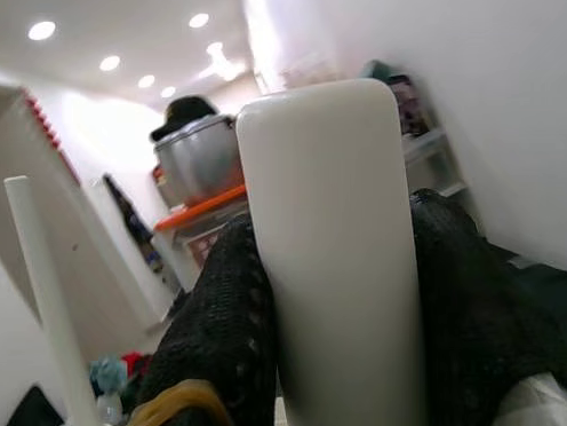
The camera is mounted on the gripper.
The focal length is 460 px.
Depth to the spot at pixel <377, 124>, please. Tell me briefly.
Estimated at 2.7 inches.

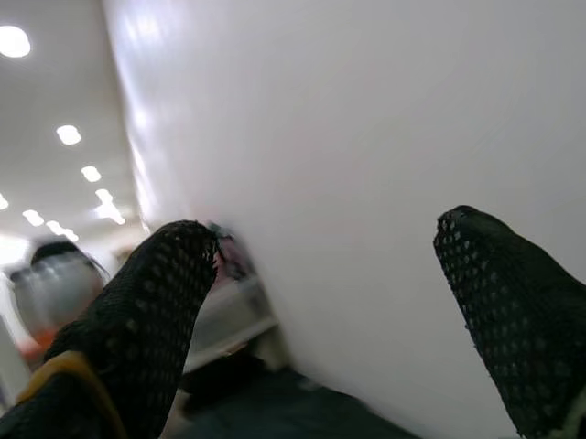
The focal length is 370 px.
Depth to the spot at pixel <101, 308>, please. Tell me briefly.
Estimated at 2.5 inches.

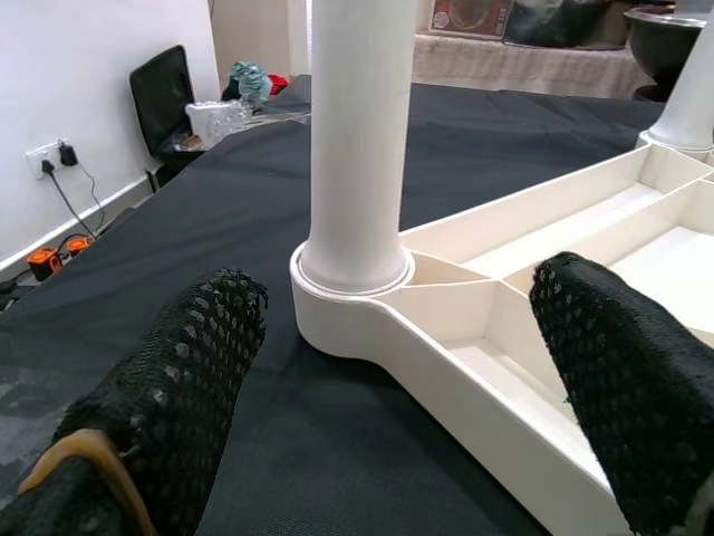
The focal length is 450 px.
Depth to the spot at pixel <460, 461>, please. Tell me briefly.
Estimated at 6.7 inches.

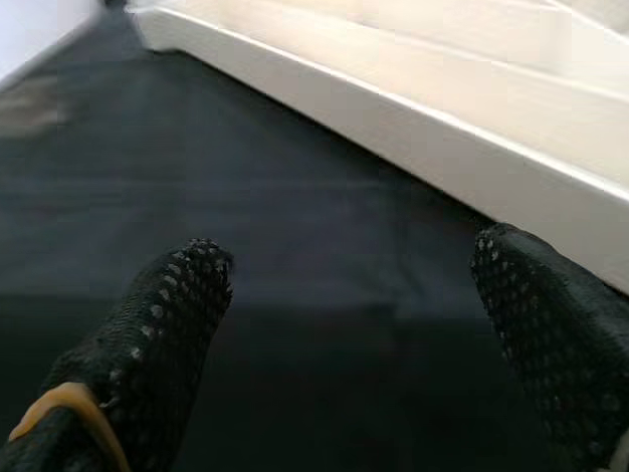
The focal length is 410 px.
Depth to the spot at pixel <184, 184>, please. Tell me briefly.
Estimated at 9.5 inches.

